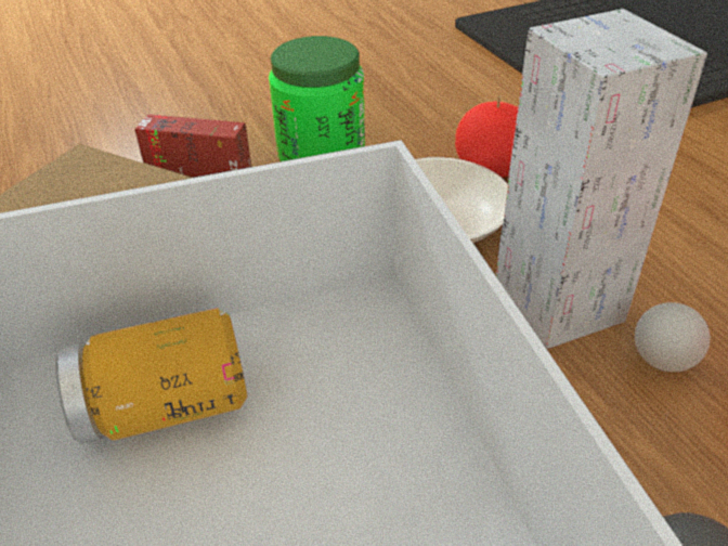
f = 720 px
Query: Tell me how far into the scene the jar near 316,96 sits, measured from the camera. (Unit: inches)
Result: 24.2 inches
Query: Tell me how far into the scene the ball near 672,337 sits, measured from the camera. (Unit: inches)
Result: 18.0 inches
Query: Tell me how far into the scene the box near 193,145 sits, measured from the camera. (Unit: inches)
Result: 23.9 inches
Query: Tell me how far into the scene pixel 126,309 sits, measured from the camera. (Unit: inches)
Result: 19.6 inches
